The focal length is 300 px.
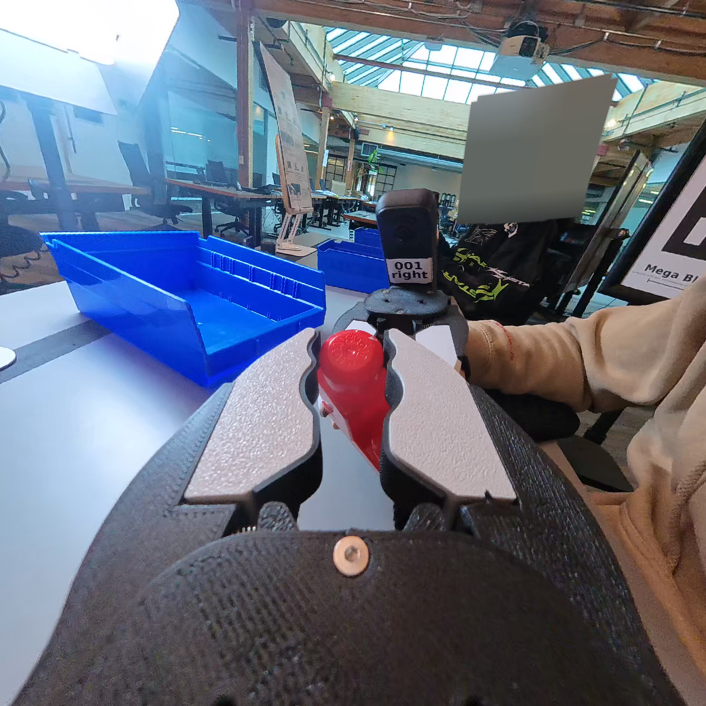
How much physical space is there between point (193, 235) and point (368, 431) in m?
0.539

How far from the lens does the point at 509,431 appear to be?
0.078 m

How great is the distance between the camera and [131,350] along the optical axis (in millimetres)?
356

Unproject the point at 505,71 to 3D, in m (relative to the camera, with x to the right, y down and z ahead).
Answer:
(1.974, -3.633, 3.828)

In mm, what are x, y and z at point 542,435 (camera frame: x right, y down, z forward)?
(216, 93, 336)

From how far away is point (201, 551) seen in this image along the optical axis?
0.050 meters

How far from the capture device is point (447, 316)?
0.782ft

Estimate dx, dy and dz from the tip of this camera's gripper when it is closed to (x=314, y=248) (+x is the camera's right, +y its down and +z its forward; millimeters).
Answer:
(-168, -448, 1155)

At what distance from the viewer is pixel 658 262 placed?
19.98 inches

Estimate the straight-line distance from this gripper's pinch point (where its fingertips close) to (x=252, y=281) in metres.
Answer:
0.405

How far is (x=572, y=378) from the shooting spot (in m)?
0.377

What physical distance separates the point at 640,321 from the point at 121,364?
0.582 metres

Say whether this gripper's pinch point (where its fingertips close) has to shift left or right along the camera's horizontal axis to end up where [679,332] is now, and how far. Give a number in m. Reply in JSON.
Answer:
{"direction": "right", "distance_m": 0.319}

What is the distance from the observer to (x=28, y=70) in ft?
1.413

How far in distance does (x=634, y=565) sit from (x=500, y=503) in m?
0.279

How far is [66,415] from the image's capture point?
25.8 cm

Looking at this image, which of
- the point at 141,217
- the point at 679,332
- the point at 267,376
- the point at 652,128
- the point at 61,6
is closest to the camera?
the point at 267,376

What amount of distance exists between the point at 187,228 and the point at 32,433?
4.437m

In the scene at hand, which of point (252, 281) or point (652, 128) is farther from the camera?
point (652, 128)

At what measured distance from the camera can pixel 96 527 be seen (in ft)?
0.612

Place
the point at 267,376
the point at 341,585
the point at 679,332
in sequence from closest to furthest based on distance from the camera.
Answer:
the point at 341,585
the point at 267,376
the point at 679,332

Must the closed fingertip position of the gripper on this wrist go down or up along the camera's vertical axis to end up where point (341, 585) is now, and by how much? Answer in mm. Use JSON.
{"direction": "down", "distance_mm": 45}

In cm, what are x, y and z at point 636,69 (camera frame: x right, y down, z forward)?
(344.0, -344.0, 359.6)

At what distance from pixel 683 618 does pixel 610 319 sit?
0.952 feet

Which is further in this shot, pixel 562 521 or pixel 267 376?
pixel 267 376

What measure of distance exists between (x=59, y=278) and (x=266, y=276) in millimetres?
2786

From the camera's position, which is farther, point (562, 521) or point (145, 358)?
point (145, 358)
